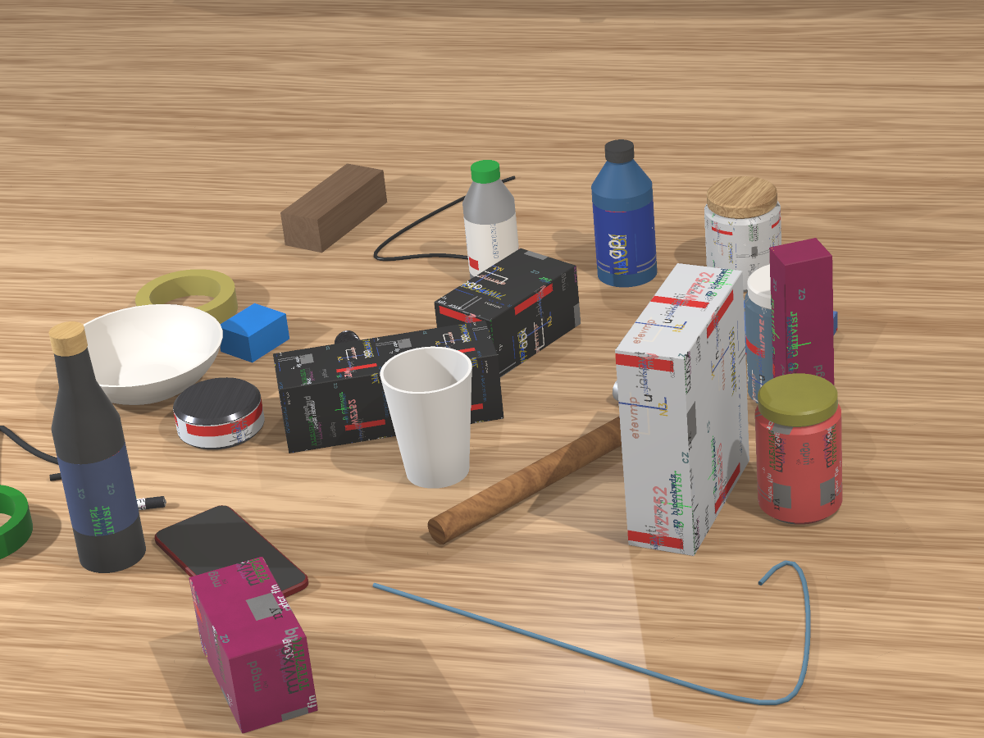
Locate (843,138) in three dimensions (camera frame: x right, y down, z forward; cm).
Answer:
(41.0, -26.8, 267.8)

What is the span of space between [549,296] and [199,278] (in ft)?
1.345

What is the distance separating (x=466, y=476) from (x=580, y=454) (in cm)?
10.9

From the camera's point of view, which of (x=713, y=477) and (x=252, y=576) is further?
(x=713, y=477)

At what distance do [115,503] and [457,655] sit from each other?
34.4cm

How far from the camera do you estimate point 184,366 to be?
233.6cm

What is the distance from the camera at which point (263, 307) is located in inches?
93.63

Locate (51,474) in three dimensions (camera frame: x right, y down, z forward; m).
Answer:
(-0.418, 0.100, 2.178)

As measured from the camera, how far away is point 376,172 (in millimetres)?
2613

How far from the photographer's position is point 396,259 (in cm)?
250.8

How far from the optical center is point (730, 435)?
2035 mm

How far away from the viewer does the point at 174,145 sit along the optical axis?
2828mm

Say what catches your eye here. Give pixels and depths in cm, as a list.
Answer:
- can (218, 413): 219.1 cm
- jar (799, 448): 196.3 cm

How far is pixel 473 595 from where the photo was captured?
1960mm

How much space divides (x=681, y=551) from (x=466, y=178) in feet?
2.660

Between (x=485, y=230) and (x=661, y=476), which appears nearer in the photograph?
(x=661, y=476)

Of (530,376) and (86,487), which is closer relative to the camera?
(86,487)

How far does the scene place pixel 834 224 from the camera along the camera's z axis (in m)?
2.494
